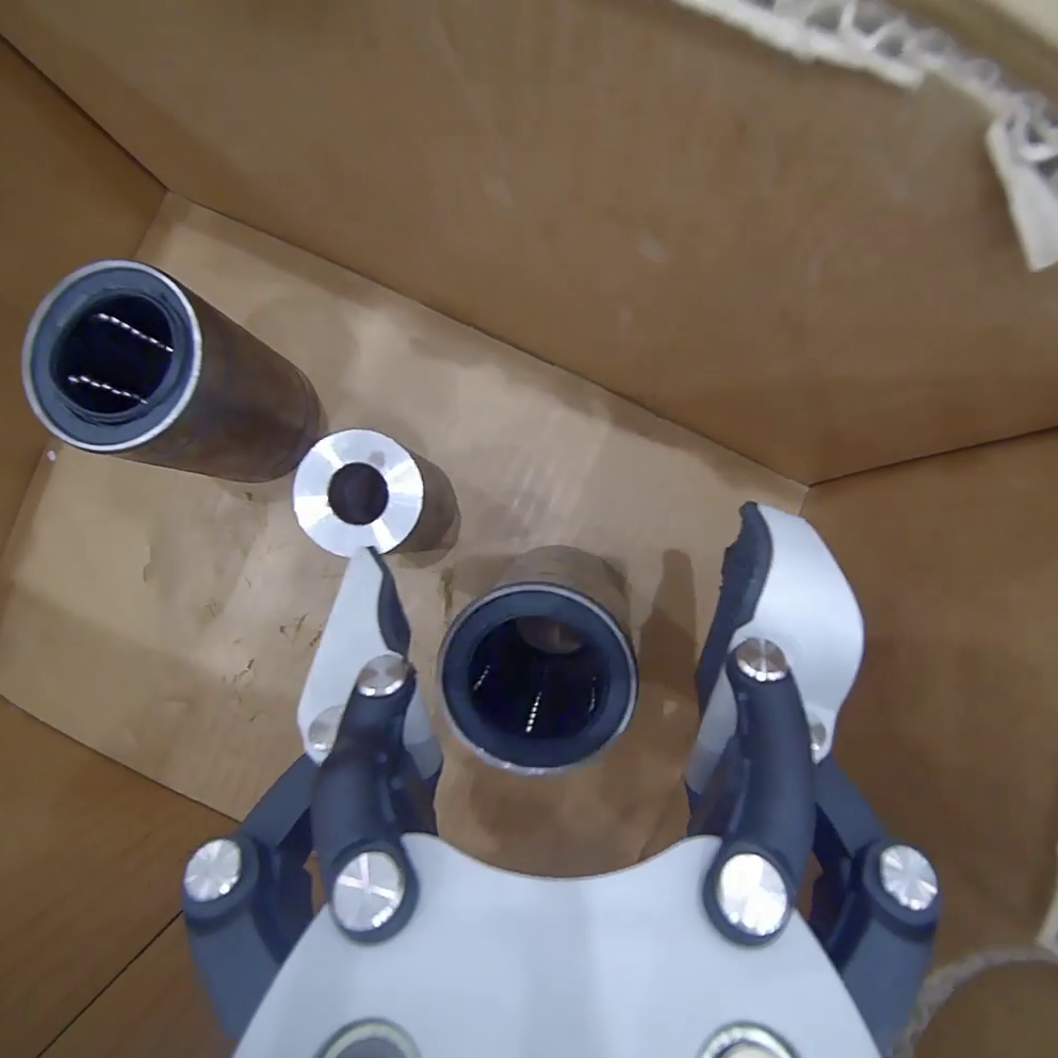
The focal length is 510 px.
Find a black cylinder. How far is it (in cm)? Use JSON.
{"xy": [134, 369], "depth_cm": 14.5}
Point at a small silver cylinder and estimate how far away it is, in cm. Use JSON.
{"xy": [361, 490], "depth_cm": 15.4}
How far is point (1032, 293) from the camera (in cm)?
7.1
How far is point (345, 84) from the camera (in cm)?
9.2
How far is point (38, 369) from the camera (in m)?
0.123
